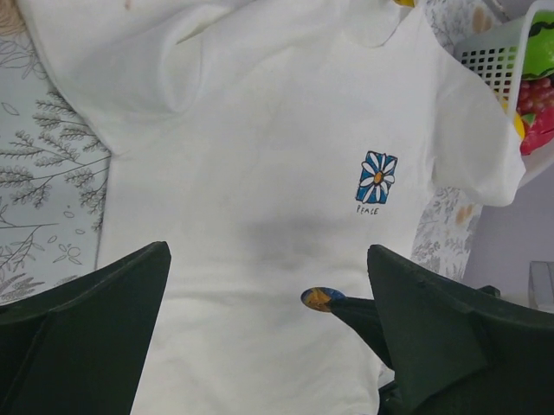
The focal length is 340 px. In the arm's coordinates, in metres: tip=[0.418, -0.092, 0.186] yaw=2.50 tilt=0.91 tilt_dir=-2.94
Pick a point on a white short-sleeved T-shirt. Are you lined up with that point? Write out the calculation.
White short-sleeved T-shirt: pixel (280, 146)
Spot straight below the gripper: (138, 195)
Error right in the picture ≈ 0.146 m
Error up in the picture ≈ 0.032 m
Picture right, in the arm's axes = (cos(yaw), sin(yaw)) = (cos(2.50), sin(2.50)) = (-0.801, 0.598)
Picture up, in the arm's axes = (-sin(yaw), cos(yaw)) = (-0.598, -0.801)
Move = error right × picture right + error up × picture up = 0.146 × (-0.801, 0.598) + 0.032 × (-0.598, -0.801) = (-0.136, 0.062) m
Target = tip + move = (0.418, -0.092) + (-0.136, 0.062) = (0.282, -0.030) m
Distance to move = √((-0.136)² + 0.062²) = 0.149 m
Lined up (within 0.02 m)? 0.149 ≥ 0.02, so no
